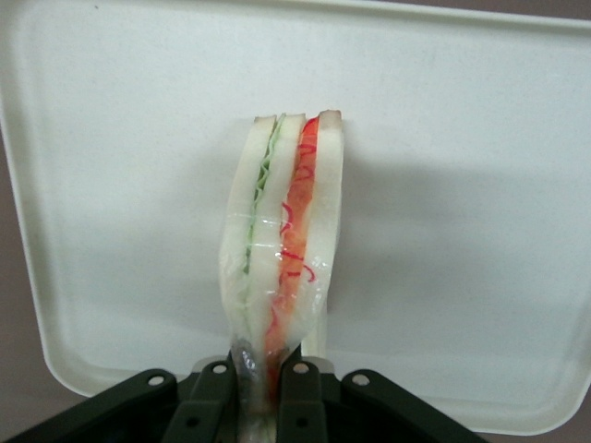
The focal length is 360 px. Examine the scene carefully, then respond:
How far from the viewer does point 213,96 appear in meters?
0.200

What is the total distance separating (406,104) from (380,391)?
0.505 ft

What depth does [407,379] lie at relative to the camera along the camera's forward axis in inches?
10.24

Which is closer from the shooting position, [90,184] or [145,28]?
[145,28]

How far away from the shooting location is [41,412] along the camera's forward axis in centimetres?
28.3

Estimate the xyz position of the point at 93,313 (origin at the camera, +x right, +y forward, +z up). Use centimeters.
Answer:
(-14.3, 24.9, -6.1)

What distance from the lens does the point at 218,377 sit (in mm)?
113

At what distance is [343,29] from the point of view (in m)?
0.187

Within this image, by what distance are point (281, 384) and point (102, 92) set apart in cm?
18.7

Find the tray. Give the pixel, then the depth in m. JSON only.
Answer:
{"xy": [461, 185], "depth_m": 0.212}

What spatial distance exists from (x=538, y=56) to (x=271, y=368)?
206mm

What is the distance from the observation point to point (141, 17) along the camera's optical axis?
18.8 centimetres

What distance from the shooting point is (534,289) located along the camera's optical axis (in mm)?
233

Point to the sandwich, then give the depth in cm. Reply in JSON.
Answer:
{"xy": [287, 232], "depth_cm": 14.0}

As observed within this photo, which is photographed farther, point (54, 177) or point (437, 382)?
point (437, 382)

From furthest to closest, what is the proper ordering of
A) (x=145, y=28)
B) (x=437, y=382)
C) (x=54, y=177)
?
(x=437, y=382)
(x=54, y=177)
(x=145, y=28)

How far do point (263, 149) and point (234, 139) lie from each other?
45 mm

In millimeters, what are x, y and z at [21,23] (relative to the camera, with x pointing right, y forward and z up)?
(-146, 190, 107)

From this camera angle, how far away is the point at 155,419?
104mm
